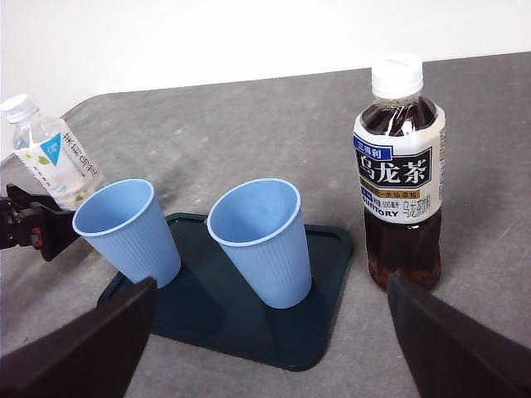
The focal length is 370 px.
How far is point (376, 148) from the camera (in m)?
0.236
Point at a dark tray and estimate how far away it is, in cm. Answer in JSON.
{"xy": [209, 308], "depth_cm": 38.0}
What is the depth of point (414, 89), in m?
0.217
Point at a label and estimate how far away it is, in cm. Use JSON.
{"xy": [401, 169], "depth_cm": 24.0}
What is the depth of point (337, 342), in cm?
32.3
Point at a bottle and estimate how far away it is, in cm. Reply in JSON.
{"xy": [399, 132], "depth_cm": 22.7}
